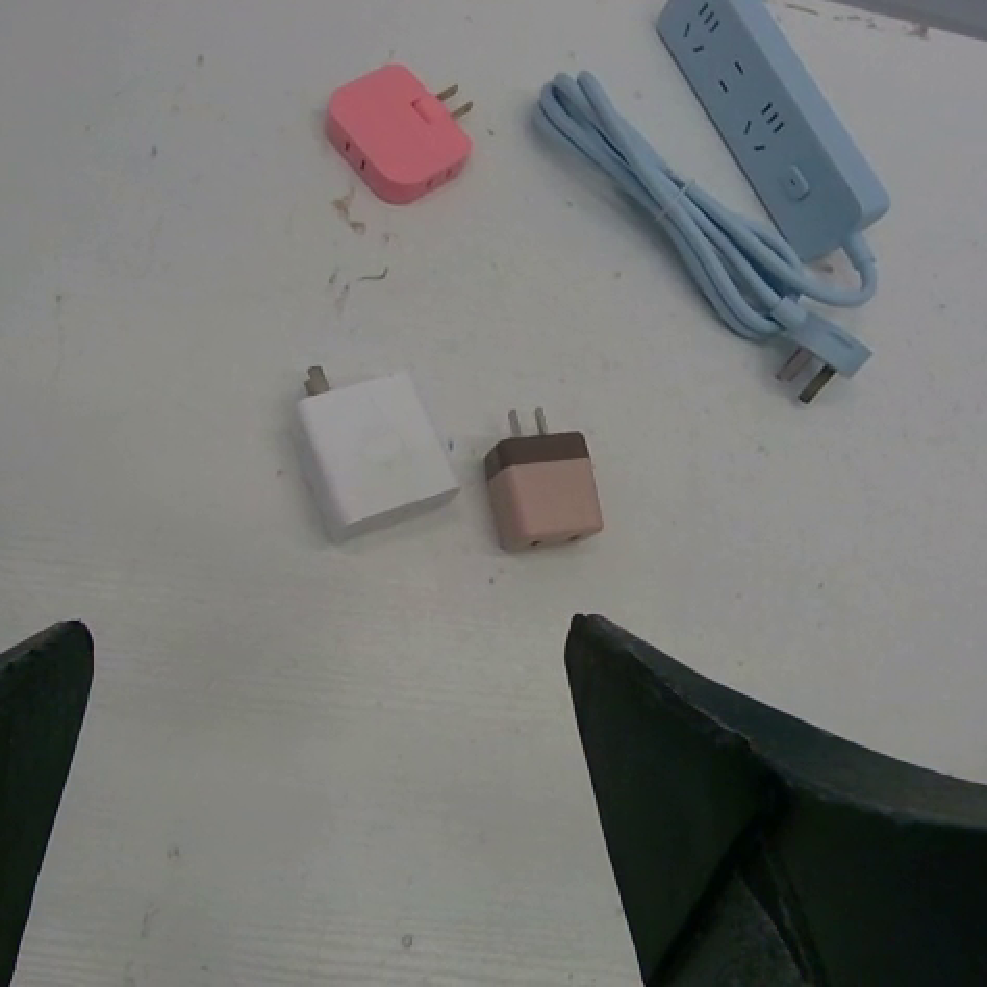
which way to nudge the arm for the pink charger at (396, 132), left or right My answer: right.
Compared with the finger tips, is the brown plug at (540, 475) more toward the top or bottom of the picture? The brown plug at (540, 475) is closer to the top edge than the finger tips.
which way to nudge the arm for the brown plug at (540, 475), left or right My answer: right.
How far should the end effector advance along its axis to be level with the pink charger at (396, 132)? Looks like 316 millimetres.
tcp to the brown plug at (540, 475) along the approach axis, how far About 150 millimetres.
